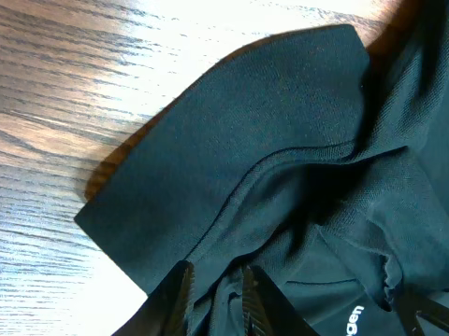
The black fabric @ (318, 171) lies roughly 8.9 cm from the fingertips.
